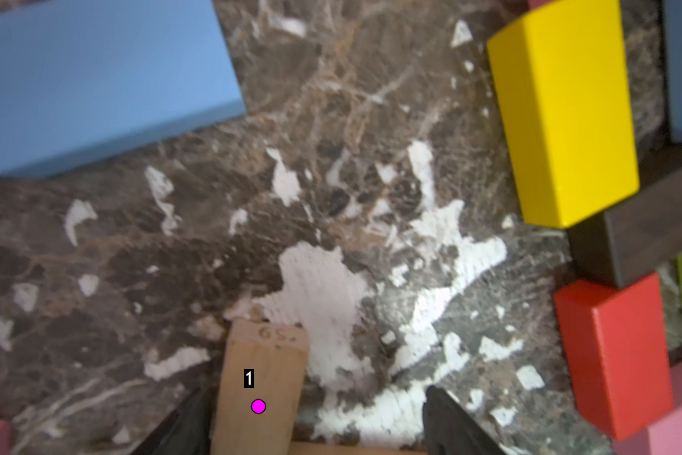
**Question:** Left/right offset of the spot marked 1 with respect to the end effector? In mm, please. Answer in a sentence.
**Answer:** With respect to the gripper tips, the lateral displacement of the spot marked 1 is 18 millimeters to the left.

